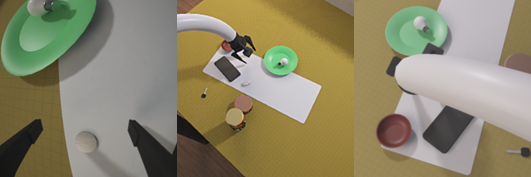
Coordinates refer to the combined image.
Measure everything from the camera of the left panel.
What is the Euclidean distance from the gripper fingertips to the bulb? Roughly is fine.
153 millimeters

I need to know whether the coin is less than 50 millimeters from the hand's fingertips. Answer yes or no.
yes

Relative to the hand, does the plate seen at (x=47, y=30) fall on the left or right?
left

Determine if the end effector, advanced 100 millimeters along its pointing direction, would still be short of the plate seen at (x=47, y=30). Answer yes or no.
no

In the wrist camera's image, what's the vertical gap between the plate seen at (x=47, y=30) and the gripper's pointing direction? Roughly is fine.
up by 94 millimeters

